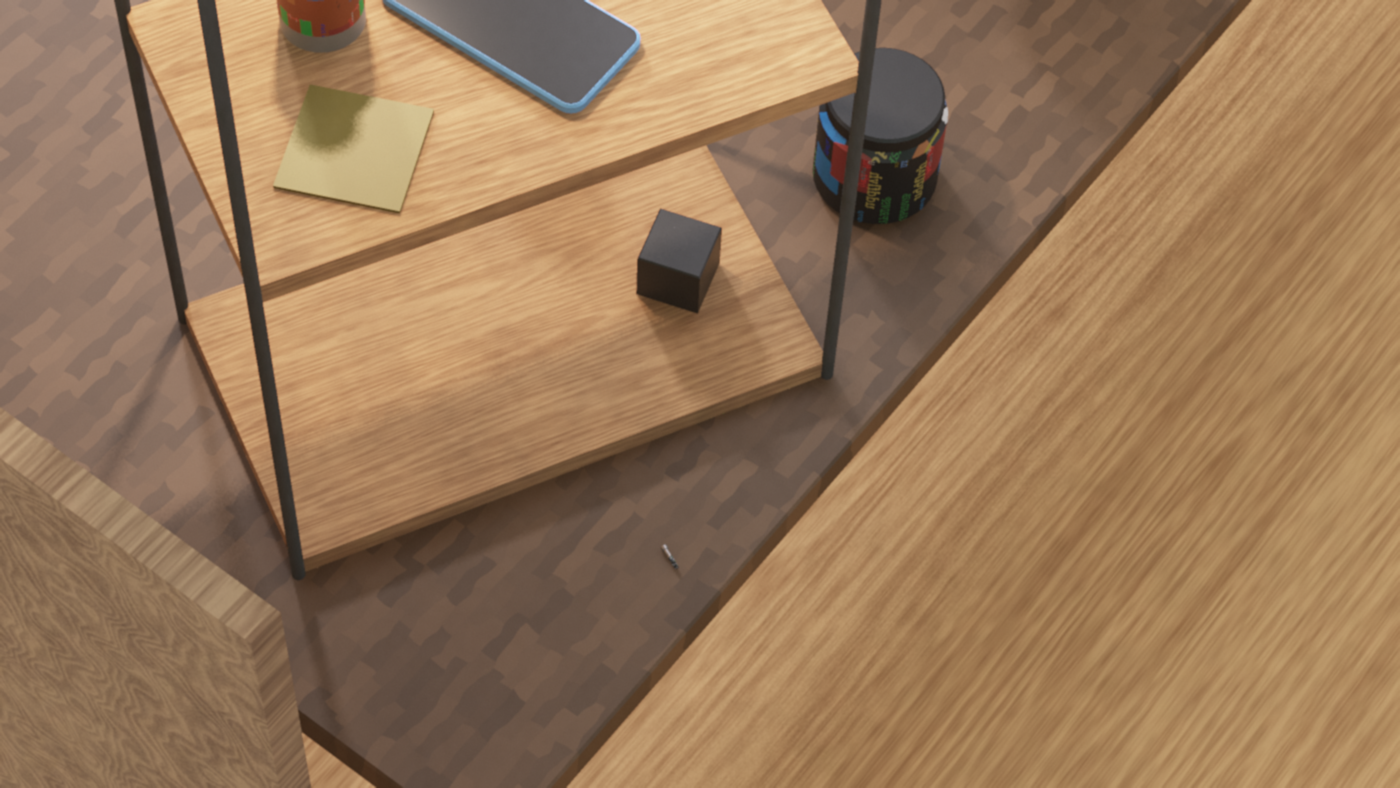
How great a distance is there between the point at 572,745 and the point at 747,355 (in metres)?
0.31

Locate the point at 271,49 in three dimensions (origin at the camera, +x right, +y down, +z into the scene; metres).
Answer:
(-0.253, -0.203, 1.838)

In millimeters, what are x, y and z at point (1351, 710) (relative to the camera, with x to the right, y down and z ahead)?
(603, 293, 2886)

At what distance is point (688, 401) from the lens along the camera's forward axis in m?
2.09

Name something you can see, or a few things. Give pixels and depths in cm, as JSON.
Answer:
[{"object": "jar", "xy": [888, 142], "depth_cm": 211.3}, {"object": "tile", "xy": [354, 148], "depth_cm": 179.9}]

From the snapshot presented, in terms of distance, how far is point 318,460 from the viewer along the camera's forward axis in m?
2.06

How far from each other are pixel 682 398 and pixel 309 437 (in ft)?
0.82

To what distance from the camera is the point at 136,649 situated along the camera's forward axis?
4.994ft

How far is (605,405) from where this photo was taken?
2090 millimetres

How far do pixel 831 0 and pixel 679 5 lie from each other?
45.3cm

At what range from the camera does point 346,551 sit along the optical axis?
6.684 feet

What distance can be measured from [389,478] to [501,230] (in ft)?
0.69

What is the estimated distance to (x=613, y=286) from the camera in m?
2.14

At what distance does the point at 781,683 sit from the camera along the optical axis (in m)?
2.88

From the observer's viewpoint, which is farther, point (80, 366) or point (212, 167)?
point (80, 366)

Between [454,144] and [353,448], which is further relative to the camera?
[353,448]

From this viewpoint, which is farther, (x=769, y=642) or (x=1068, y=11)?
(x=769, y=642)

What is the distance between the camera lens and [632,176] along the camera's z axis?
219.0 centimetres
